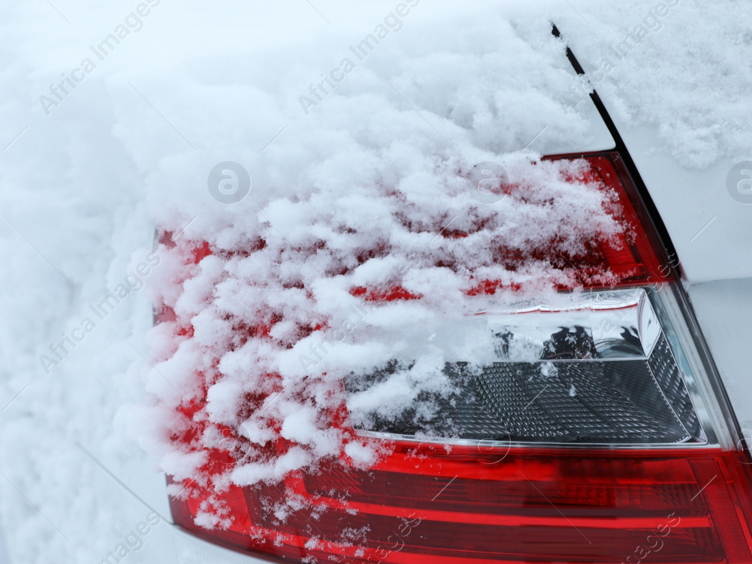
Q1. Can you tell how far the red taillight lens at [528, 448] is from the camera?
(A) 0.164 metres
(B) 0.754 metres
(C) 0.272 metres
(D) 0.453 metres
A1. (D) 0.453 metres

